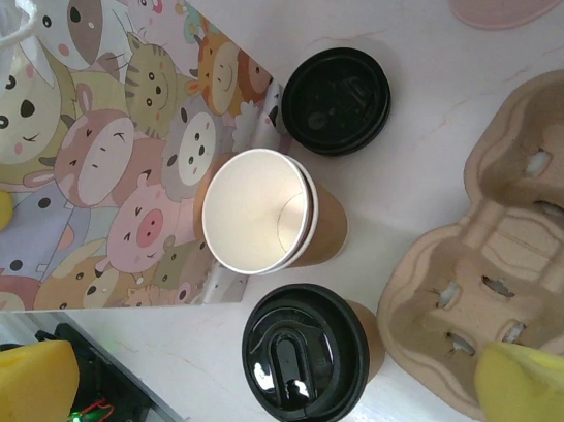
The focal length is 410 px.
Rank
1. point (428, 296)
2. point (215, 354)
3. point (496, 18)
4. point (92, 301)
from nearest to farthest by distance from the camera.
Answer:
point (92, 301) → point (428, 296) → point (496, 18) → point (215, 354)

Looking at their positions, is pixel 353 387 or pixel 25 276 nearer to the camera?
pixel 25 276

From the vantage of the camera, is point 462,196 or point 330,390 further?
point 462,196

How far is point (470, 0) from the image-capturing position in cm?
29.5

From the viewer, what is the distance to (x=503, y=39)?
31.3 cm

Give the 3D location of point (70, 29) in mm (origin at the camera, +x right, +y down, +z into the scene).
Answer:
(-103, -89, 195)

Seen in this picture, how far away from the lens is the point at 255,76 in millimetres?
332

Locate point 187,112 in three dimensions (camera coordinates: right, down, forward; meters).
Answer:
(-0.064, -0.067, 0.275)

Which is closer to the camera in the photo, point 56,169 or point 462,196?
point 56,169

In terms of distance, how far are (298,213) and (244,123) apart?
90 mm

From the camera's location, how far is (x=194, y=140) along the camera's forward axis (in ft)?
0.947

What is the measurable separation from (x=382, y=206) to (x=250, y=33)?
0.253 metres

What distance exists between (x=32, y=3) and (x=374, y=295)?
0.951 ft

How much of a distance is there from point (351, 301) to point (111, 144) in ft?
0.659

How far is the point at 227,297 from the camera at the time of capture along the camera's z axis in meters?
0.387

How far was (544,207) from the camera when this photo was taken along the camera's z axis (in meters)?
0.273

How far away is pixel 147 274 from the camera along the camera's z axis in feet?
0.963

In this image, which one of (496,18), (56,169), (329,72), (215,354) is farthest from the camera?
(215,354)

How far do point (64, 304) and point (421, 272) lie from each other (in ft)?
0.747

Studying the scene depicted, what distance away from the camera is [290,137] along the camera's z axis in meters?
0.391

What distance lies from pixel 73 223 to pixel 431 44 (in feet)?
1.004

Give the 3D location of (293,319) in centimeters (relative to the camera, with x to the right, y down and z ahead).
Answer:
(0.7, 6.6, 24.8)

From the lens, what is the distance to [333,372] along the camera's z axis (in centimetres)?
22.9
